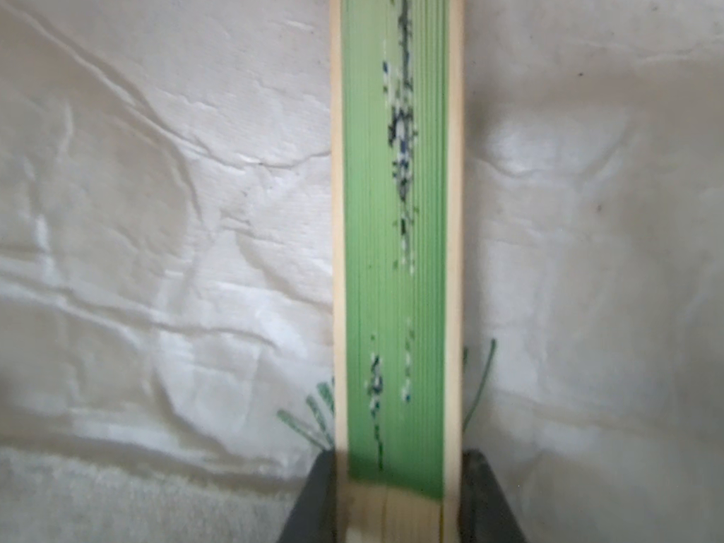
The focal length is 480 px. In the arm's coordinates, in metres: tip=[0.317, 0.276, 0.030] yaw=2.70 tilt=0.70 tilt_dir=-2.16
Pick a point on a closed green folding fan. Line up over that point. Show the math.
Closed green folding fan: at (396, 195)
Going straight down, the gripper lands at: (420, 479)
Error right in the picture ≈ -0.007 m
Error up in the picture ≈ 0.051 m
Picture right, in the arm's axes = (cos(yaw), sin(yaw)) = (cos(2.70), sin(2.70)) = (-0.904, 0.427)
Picture up, in the arm's axes = (-sin(yaw), cos(yaw)) = (-0.427, -0.904)
Move = error right · picture right + error up · picture up = -0.007 · (-0.904, 0.427) + 0.051 · (-0.427, -0.904) = (-0.015, -0.049) m
New position = tip + move = (0.317, 0.276) + (-0.015, -0.049) = (0.302, 0.227) m
Length of the move = √((-0.015)² + (-0.049)²) = 0.051 m
Lined up before moving (within 0.02 m)? 0.051 ≥ 0.02, so no
